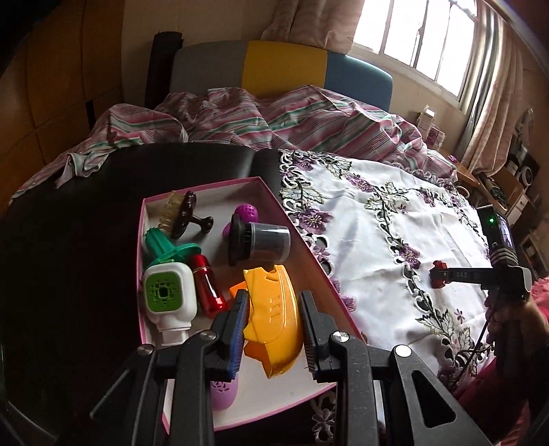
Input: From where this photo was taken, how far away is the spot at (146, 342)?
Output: 14.9 cm
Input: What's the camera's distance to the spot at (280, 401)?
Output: 15.0 cm
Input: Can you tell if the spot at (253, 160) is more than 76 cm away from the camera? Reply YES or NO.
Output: NO
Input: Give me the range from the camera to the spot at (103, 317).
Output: 17.6 cm
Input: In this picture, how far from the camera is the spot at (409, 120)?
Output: 106.3 cm
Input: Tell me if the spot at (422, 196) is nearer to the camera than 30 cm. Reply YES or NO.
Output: NO
